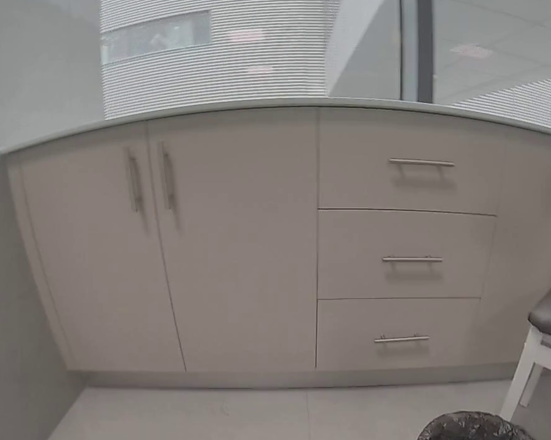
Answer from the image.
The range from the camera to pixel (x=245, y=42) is 1175 mm.
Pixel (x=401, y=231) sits 740 mm from the camera.
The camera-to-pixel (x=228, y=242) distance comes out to 764 mm.
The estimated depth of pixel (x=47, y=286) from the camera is 805 mm.
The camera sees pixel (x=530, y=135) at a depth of 676 mm.
